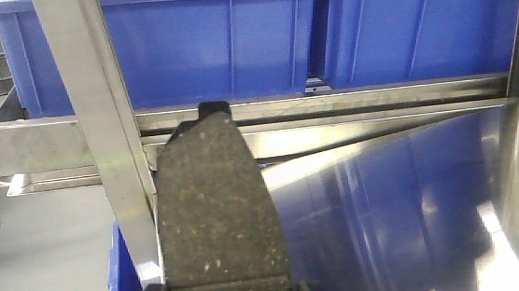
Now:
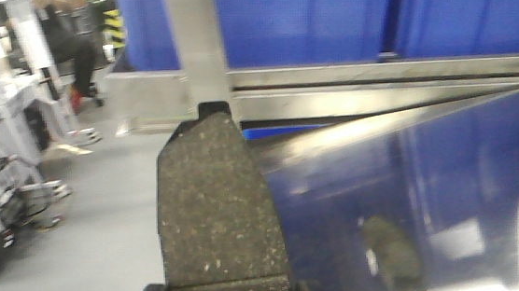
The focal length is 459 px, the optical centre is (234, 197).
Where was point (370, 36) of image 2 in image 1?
[295, 64]
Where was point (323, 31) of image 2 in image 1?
[243, 61]
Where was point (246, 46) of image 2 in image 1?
[158, 81]
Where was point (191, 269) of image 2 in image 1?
moved
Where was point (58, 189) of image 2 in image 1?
out of view
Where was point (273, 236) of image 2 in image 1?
moved
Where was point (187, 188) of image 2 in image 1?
moved
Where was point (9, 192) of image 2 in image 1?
out of view
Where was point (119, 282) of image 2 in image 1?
out of view
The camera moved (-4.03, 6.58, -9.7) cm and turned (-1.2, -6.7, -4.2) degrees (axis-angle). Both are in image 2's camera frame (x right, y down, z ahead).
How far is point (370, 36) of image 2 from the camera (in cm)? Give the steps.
Same point in image 1: (295, 64)
Lens distortion: small
Corrected for the turn = (295, 64) rotated by (1.2, 6.7, 4.2) degrees = (362, 57)
Parallax in y = 57 - 36 = 21 px
Pixels from centre = 57 - 197 = -140 px
Depth = (focal length * move down - pixels from centre * move ahead) / parallax = (459 * 6.58 - (-140) * (-9.7)) / 21 = (3020.22 - 1358) / 21 = 1662.22 / 21 = 79.2 cm
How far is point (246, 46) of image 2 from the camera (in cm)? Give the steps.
Same point in image 1: (158, 81)
Lens distortion: small
Corrected for the turn = (158, 81) rotated by (1.2, 6.7, 4.2) degrees = (221, 69)
Parallax in x = 221 - 246 = -25 px
Pixels from centre = 221 - 234 = -13 px
Depth = (focal length * move right - pixels from centre * move ahead) / parallax = (459 * (-4.03) - (-13) * (-9.7)) / (-25) = (-1849.77 - 126.1) / (-25) = -1975.87 / (-25) = 79.0 cm
